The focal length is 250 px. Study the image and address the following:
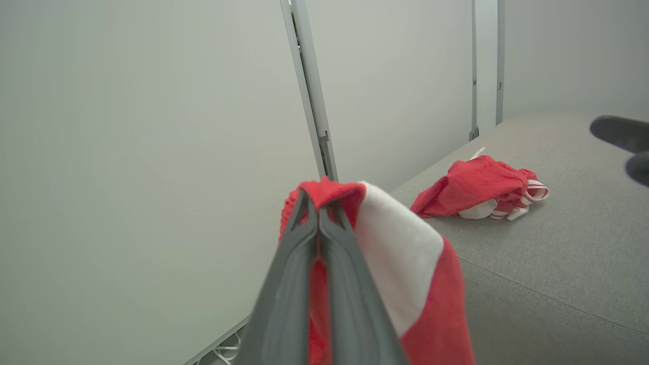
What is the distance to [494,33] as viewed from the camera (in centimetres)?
119.1

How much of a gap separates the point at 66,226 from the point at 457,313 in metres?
0.63

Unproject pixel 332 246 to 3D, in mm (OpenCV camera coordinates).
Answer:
(2, 20, 71)

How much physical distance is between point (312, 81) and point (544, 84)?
1108 mm

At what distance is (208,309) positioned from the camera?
636mm

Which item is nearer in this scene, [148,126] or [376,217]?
[376,217]

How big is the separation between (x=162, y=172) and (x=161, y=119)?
4.35 inches

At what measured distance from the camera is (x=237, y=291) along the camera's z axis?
680 millimetres

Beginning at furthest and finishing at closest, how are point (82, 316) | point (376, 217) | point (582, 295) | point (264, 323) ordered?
1. point (82, 316)
2. point (582, 295)
3. point (376, 217)
4. point (264, 323)

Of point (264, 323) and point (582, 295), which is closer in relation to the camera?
point (264, 323)

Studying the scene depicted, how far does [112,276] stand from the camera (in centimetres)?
49.3

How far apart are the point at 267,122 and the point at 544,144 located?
754mm

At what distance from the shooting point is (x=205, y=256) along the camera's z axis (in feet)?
2.00

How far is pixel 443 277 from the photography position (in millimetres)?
93

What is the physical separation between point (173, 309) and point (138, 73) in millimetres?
536

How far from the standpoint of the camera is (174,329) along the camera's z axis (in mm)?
588

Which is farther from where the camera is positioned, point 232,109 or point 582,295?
point 232,109

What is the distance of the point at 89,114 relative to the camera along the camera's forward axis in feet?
1.42

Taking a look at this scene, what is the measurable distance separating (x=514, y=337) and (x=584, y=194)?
0.30 meters

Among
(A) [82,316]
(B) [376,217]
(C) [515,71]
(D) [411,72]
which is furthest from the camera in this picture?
(C) [515,71]

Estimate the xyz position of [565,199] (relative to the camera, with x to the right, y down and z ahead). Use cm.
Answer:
(44.3, 4.4, 43.8)

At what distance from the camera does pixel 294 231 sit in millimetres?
77

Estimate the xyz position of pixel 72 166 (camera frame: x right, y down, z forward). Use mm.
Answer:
(-459, -16, 428)
